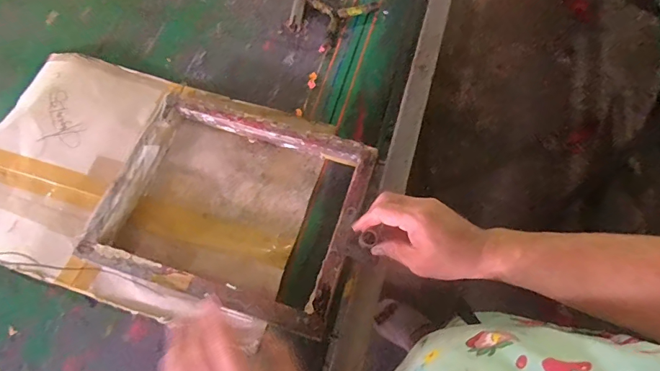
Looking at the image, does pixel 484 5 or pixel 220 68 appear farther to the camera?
pixel 484 5

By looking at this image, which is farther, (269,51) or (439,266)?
(269,51)

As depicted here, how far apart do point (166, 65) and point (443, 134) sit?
133.7 centimetres

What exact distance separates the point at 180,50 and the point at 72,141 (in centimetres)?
23.8

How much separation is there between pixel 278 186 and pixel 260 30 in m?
0.31

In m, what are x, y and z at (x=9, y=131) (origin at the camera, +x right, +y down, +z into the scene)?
(-0.502, -0.085, 0.639)

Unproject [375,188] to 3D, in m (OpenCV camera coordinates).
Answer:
(0.066, 0.004, 0.594)

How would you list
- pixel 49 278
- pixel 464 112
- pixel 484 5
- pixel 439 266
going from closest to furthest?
pixel 439 266
pixel 49 278
pixel 464 112
pixel 484 5

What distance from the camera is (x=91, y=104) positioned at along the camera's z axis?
65.6 centimetres

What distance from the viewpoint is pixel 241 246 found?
0.56 m

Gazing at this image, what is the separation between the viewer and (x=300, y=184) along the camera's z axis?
1.956ft

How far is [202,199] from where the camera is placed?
0.59m

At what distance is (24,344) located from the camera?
1.708ft

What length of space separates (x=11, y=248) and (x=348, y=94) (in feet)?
1.77

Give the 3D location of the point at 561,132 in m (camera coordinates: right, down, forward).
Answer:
(0.964, -0.222, 1.697)

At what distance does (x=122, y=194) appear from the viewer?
561mm

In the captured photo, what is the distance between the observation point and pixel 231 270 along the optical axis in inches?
21.35

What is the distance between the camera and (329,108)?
0.66m

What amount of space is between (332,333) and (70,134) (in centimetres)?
50.1

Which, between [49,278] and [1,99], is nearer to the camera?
[49,278]

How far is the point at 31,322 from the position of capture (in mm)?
532

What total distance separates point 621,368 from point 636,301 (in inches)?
5.99

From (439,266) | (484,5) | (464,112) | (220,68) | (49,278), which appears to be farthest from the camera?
(484,5)
